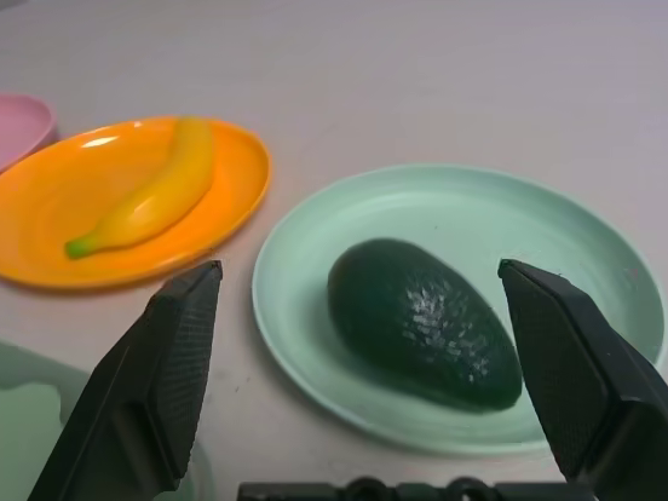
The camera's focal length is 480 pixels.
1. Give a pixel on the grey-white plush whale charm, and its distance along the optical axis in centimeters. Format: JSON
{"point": null, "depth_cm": null}
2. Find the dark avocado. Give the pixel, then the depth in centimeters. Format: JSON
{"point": [424, 322], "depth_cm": 17}
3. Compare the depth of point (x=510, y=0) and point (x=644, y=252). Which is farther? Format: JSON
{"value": "point (x=510, y=0)"}
